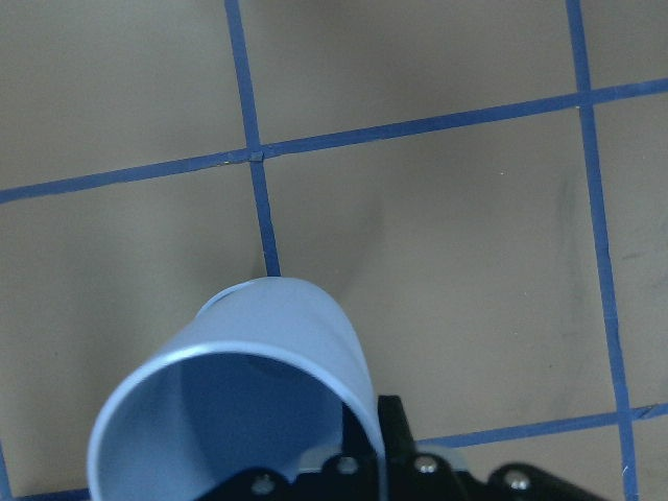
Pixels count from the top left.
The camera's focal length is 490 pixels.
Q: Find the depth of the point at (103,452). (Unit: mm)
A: 144 mm.
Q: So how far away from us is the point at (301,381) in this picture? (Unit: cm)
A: 24.5 cm.
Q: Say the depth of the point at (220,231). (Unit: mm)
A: 362 mm.
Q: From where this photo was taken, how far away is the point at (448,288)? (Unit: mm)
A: 361 mm.
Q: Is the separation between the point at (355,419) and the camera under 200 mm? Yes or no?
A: Yes.
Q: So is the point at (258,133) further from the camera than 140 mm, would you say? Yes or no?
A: Yes.
